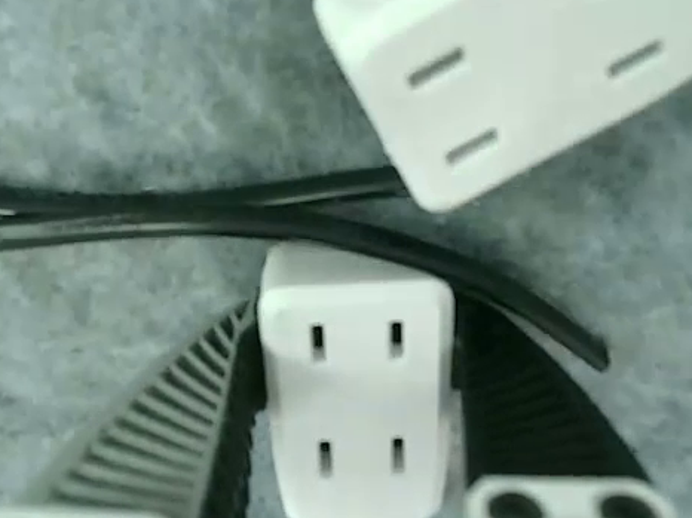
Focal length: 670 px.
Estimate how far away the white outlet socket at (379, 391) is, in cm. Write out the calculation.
Physical span ≈ 3.0 cm
Endpoints: (268, 386), (450, 395)
Span in the image = √((450 - 268)² + (395 - 386)²) = 182 px
Depth = focal length × physical span / span in the image = 670 × 3.0 / 182 = 11.0 cm
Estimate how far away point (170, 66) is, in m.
0.103
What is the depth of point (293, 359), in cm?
10.7
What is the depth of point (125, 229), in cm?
10.9
